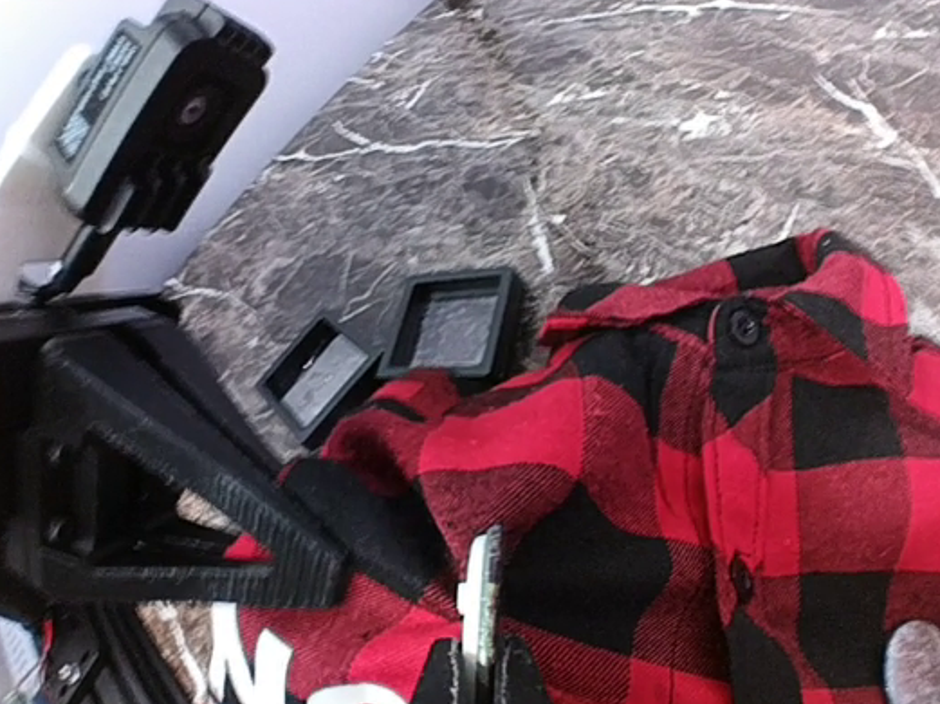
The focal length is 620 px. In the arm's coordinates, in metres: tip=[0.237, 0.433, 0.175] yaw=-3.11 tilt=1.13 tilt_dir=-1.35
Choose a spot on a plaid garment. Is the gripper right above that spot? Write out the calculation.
Plaid garment: at (742, 479)
Spot straight below the gripper: (481, 663)
Gap right in the image ~ 0.053 m
Gap up in the image ~ 0.056 m
Image right, in the arm's axes = (cos(yaw), sin(yaw)) = (cos(-3.11), sin(-3.11)) = (-1.000, -0.032)
Image up, in the arm's axes = (-sin(yaw), cos(yaw)) = (0.032, -1.000)
Move = gap right * image right + gap up * image up = 0.053 * (-1.000, -0.032) + 0.056 * (0.032, -1.000) = (-0.051, -0.058) m
Target = tip + move = (0.237, 0.433) + (-0.051, -0.058) = (0.186, 0.375) m
Distance to move = sqrt((-0.051)**2 + (-0.058)**2) = 0.077 m
Lined up (within 0.02 m)? 0.077 >= 0.02, so no
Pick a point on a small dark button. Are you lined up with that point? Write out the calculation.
Small dark button: at (742, 322)
Spot straight below the gripper: (481, 663)
Gap right in the image ~ 0.064 m
Gap up in the image ~ 0.108 m
Image right, in the arm's axes = (cos(yaw), sin(yaw)) = (cos(-3.11), sin(-3.11)) = (-1.000, -0.032)
Image up, in the arm's axes = (-sin(yaw), cos(yaw)) = (0.032, -1.000)
Move = gap right * image right + gap up * image up = 0.064 * (-1.000, -0.032) + 0.108 * (0.032, -1.000) = (-0.061, -0.110) m
Target = tip + move = (0.237, 0.433) + (-0.061, -0.110) = (0.176, 0.323) m
Distance to move = sqrt((-0.061)**2 + (-0.110)**2) = 0.126 m
Lined up (within 0.02 m)? 0.126 >= 0.02, so no
